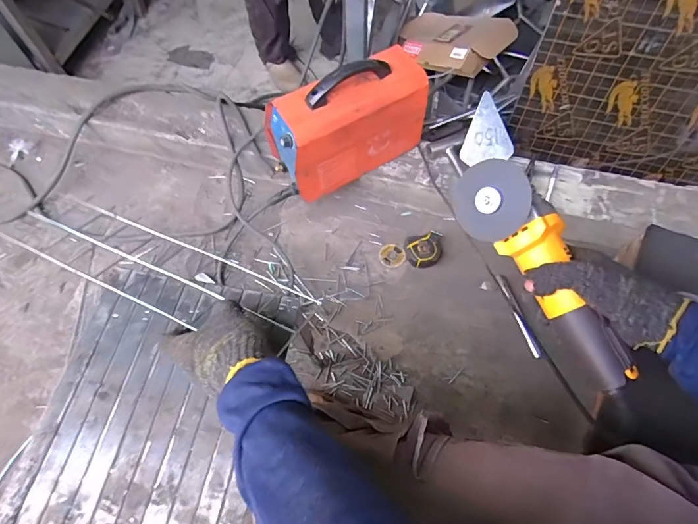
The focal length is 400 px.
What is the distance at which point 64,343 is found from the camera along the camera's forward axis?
892 mm

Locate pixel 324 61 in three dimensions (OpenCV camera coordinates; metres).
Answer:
(-0.101, -0.843, 1.681)

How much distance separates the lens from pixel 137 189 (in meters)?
1.084

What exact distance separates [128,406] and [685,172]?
1.238 m

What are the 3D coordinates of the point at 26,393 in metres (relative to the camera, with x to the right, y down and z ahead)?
(-0.691, 0.281, 0.856)

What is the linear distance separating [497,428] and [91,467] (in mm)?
686

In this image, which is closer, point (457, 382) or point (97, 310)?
point (97, 310)

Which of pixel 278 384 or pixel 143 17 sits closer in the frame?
pixel 278 384

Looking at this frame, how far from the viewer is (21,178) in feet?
3.619

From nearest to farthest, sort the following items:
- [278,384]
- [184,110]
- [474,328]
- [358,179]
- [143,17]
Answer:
1. [278,384]
2. [474,328]
3. [358,179]
4. [184,110]
5. [143,17]

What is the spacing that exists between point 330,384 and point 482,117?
0.688 meters

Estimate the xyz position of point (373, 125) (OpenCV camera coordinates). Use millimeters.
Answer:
(51, -284, 831)

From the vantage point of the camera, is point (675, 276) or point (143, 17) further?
point (143, 17)

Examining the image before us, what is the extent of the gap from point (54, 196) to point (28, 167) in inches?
5.48

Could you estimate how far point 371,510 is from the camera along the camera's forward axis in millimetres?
221

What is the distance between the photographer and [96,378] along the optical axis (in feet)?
1.539

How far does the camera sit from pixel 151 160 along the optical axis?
1.118m

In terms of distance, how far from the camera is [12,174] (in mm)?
1108

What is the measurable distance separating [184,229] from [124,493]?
2.332ft

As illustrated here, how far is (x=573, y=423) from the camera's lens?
0.794 metres

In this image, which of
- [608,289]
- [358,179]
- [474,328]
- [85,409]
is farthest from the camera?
[358,179]

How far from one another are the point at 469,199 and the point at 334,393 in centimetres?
53.0

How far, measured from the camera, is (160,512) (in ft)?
1.348
